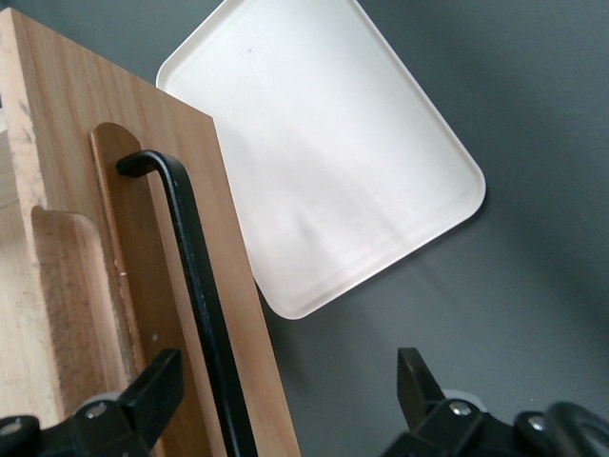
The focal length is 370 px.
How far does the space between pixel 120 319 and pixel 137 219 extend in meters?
0.05

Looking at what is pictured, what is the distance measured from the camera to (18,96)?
0.486ft

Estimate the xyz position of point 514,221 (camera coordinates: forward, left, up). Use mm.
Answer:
(345, -194, 7)

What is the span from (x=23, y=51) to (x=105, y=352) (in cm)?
13.0

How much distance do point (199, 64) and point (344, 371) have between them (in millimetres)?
422

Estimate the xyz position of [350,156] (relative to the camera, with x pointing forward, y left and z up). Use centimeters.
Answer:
(40.1, -4.6, 7.9)

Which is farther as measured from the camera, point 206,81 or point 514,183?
point 206,81

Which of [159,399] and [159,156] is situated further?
[159,156]

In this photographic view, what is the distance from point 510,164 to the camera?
34.6 cm

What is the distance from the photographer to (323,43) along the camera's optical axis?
0.41m

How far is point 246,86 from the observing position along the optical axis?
44.9 centimetres

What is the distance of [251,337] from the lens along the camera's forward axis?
24.6 cm

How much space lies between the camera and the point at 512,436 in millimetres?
92

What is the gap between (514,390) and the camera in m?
0.34

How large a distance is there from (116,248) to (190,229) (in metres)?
0.03

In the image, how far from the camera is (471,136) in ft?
1.18

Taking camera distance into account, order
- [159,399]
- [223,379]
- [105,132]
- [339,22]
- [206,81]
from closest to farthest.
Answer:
[159,399] → [223,379] → [105,132] → [339,22] → [206,81]

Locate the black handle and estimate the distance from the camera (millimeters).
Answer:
[195,287], 157 millimeters
